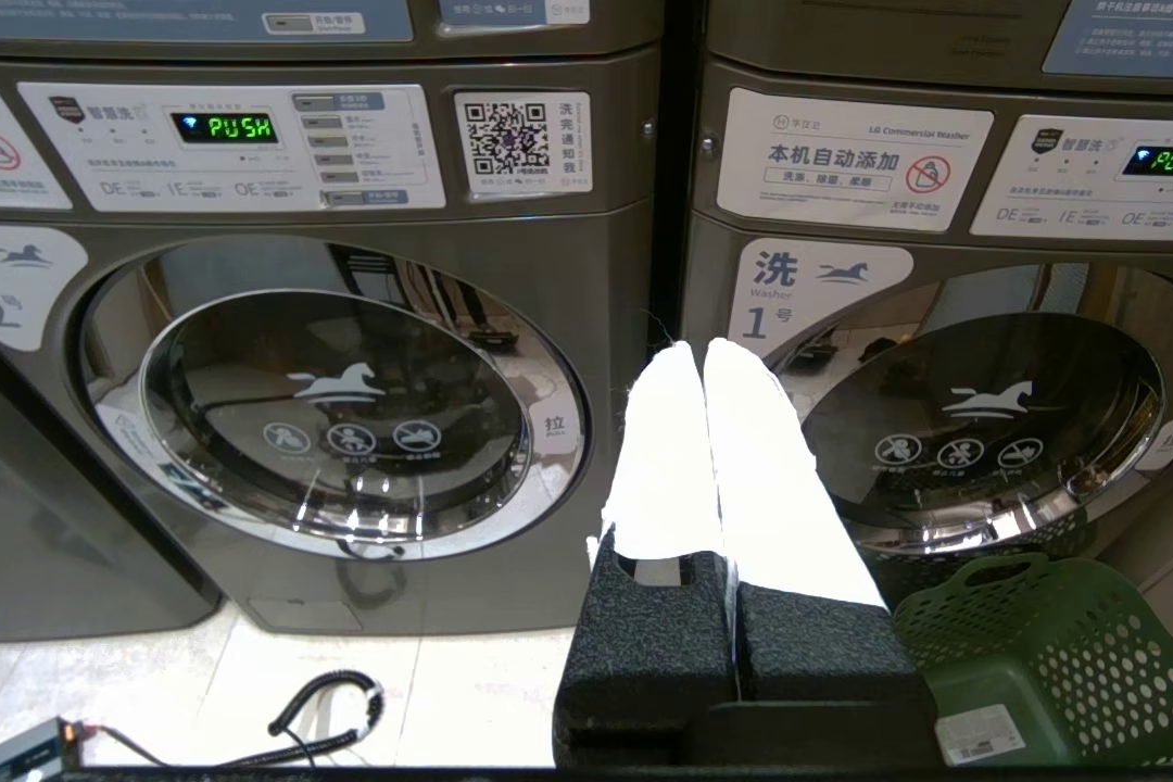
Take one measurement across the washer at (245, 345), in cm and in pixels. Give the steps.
True span ≈ 63.3 cm
Endpoints: (0, 351), (645, 337)
Apparent span = √((645 − 0)² + (351 − 337)²) = 645 px
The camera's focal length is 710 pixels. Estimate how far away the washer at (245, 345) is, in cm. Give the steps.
Distance = focal length × true span / apparent span = 710 × 63.3 / 645 = 69.7 cm
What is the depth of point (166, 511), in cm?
90.9
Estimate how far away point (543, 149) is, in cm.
55.9
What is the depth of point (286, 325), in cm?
69.2
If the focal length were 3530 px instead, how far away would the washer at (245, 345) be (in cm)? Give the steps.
Distance = focal length × true span / apparent span = 3530 × 63.3 / 645 = 346.4 cm
